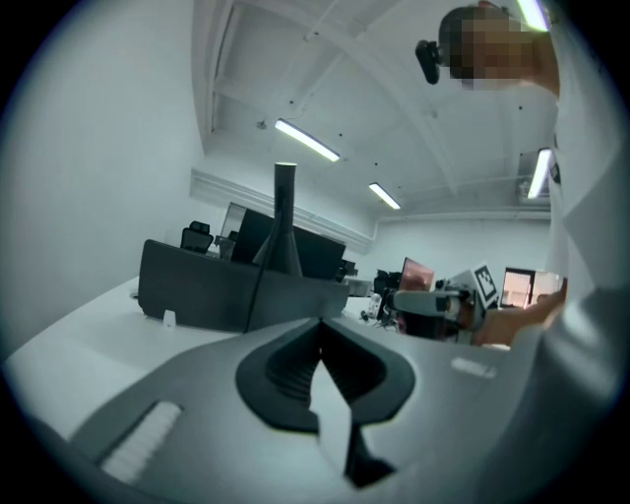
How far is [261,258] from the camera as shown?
0.35m

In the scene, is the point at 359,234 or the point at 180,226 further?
the point at 359,234

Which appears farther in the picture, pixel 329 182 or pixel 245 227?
pixel 329 182

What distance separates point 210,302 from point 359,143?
132.18 inches

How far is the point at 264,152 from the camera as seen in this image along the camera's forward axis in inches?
116.49

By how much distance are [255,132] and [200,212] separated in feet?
6.74

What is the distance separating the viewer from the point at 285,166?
10.34 inches

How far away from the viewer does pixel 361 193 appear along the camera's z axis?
13.779 ft

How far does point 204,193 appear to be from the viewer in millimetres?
2594

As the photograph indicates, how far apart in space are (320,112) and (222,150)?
2.12 meters

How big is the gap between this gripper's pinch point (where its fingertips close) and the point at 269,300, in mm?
471

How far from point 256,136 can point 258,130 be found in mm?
188

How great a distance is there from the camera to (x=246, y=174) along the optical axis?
9.284 ft

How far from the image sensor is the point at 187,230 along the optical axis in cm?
190.6

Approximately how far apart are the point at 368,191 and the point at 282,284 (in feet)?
14.04

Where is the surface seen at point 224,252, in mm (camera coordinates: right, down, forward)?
(-1388, 45, 2036)

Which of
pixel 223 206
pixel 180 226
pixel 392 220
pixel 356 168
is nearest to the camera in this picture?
pixel 180 226

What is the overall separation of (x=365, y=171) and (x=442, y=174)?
179.6 centimetres

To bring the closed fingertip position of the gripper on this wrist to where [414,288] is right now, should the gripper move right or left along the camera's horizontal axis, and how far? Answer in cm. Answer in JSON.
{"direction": "right", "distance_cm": 65.5}

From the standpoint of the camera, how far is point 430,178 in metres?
2.79

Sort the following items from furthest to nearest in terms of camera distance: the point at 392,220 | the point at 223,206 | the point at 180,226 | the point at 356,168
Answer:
1. the point at 392,220
2. the point at 356,168
3. the point at 223,206
4. the point at 180,226

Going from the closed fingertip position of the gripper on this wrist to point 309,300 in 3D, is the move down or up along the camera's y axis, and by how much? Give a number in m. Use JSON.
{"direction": "down", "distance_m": 0.164}

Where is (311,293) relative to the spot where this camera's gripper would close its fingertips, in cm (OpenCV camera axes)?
(-3.1, 13.4, 50.3)

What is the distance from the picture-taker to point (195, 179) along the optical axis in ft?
7.62

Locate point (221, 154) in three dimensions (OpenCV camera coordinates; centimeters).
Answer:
(-200.3, -201.8, 250.5)

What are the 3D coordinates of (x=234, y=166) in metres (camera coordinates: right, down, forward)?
(-1.741, -1.756, 2.681)
